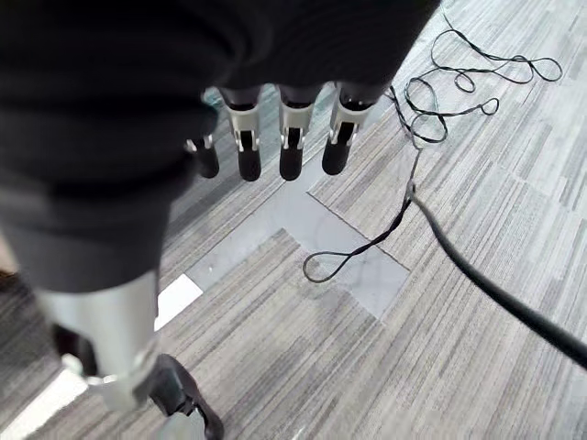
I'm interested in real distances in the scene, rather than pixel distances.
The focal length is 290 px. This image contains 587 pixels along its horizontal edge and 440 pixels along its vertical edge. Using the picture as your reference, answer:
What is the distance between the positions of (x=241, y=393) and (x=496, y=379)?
0.49 metres

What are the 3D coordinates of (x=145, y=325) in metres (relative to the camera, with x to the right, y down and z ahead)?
(-0.042, 0.027, 0.086)

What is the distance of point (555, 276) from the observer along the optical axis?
0.66 metres

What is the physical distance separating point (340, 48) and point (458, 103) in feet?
3.31

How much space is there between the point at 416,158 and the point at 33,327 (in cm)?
92.5

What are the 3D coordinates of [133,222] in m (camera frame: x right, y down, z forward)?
(-0.035, -0.003, 0.066)

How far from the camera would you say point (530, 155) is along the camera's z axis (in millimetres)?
813

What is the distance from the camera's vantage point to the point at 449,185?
2.435 feet

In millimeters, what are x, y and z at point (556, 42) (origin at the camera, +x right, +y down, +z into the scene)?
(1011, -730, 1059)

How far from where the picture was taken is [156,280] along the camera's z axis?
3.32 inches

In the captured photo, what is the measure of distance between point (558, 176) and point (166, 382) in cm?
107.3

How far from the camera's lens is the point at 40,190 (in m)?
0.06

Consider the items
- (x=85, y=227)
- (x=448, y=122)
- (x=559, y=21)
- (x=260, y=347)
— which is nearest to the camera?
(x=85, y=227)

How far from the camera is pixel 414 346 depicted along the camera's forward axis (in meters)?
0.57

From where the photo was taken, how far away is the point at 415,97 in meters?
0.86

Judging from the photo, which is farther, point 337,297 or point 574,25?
point 574,25

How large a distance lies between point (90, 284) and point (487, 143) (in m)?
1.01

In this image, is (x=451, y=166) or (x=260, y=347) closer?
(x=260, y=347)

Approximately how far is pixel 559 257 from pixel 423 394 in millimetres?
493

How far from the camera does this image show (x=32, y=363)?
0.50m

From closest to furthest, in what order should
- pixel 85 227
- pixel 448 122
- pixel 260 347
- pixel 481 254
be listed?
1. pixel 85 227
2. pixel 260 347
3. pixel 481 254
4. pixel 448 122

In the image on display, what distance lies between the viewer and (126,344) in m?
0.08

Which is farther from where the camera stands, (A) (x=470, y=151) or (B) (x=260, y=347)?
(A) (x=470, y=151)
